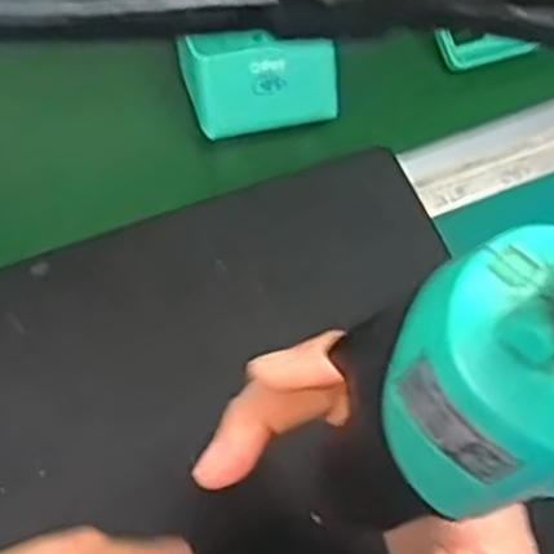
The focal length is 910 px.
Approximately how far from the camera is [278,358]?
0.252 meters

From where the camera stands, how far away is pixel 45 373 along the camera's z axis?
42.9 cm

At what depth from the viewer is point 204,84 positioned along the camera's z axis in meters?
0.491

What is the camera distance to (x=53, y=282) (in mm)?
447

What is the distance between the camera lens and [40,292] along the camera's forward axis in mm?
443

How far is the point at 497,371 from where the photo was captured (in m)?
0.143

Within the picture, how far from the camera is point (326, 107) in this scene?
51.6 centimetres

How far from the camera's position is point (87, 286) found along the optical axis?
17.76 inches

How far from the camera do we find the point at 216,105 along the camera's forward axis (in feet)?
1.629
